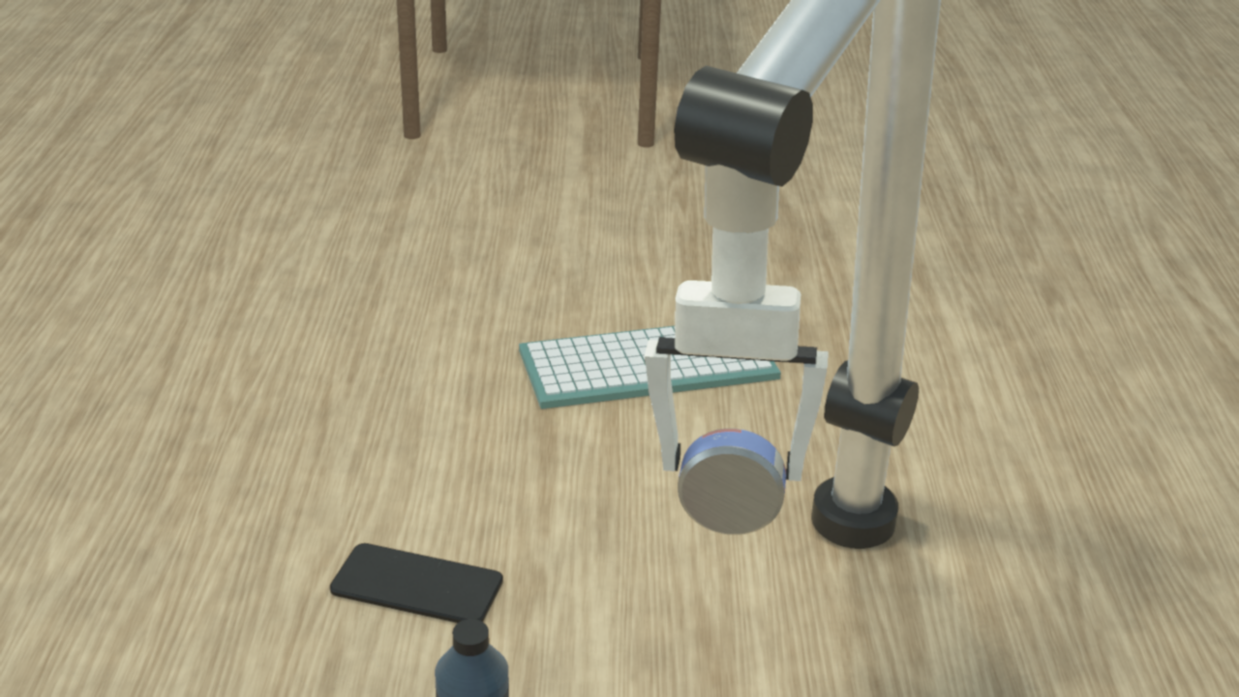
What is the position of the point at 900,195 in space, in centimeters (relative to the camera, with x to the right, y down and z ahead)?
(24.6, -13.4, 124.9)

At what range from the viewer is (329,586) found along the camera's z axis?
1412 mm

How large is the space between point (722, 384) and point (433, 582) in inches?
19.00

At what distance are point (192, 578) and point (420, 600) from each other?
0.768 feet

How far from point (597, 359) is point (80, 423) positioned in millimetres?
606

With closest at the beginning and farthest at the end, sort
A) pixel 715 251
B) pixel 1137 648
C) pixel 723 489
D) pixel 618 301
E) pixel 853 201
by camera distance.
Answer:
pixel 715 251 < pixel 723 489 < pixel 1137 648 < pixel 618 301 < pixel 853 201

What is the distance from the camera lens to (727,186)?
3.259ft

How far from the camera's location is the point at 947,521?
1539mm

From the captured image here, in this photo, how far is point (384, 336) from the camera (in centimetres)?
181.2

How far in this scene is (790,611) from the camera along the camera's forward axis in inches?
55.62

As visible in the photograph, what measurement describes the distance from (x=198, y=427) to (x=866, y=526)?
760mm

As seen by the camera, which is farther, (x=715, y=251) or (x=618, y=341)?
(x=618, y=341)

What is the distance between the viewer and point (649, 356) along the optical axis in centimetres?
108.4

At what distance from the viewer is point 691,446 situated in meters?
1.142

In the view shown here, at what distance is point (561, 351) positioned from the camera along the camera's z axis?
176.7 centimetres

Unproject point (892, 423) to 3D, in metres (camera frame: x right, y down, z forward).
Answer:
(0.268, 0.074, 1.402)

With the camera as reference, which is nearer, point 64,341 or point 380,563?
point 380,563
